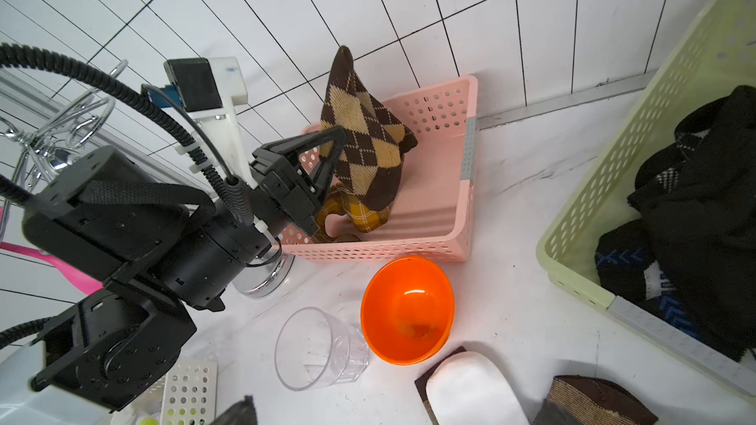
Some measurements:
Going to the white sock at <478, 411> and then back again, does the gripper move rightward first, in the camera's view?

yes

Would an arrow drawn from the gripper pointing away from the white sock at <478, 411> aim to the right or left?

left

Would it be wrong to say the part of the green basket at <732, 32> is in the left half of the picture?

yes

Suppose two grippers wait at opposite side edges of the image. Which one, right or left, has the longer reach to the green basket at <732, 32>?

left

